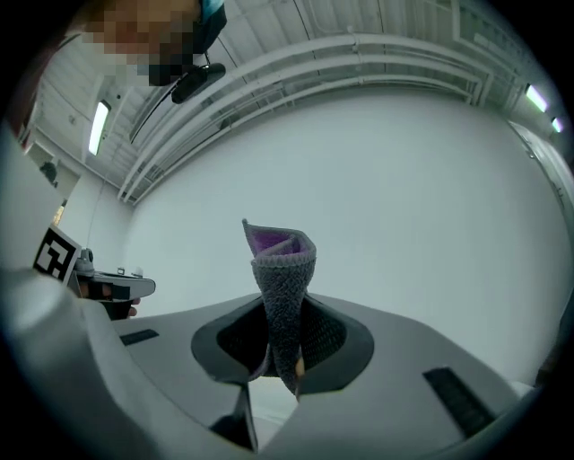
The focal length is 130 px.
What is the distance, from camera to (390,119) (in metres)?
0.59

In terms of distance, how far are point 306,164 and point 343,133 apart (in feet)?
1.05

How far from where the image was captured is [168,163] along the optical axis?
139.6 centimetres

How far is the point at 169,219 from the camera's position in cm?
100.3

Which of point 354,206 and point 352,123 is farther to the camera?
point 352,123

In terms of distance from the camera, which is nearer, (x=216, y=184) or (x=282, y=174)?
(x=282, y=174)

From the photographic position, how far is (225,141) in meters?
1.13

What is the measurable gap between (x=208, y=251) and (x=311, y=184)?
2.171 feet

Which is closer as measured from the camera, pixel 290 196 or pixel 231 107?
pixel 290 196

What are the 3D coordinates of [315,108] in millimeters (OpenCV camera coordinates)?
(224, -954, 853)

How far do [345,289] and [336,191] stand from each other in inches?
15.45

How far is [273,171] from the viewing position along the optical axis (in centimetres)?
74.1

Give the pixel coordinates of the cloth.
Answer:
(280, 261)

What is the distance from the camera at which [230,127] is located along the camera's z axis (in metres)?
1.02

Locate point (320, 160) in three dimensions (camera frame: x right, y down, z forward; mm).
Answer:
(175, -353, 648)

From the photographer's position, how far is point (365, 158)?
55.9 centimetres

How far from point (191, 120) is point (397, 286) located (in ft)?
6.05

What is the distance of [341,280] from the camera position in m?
0.43
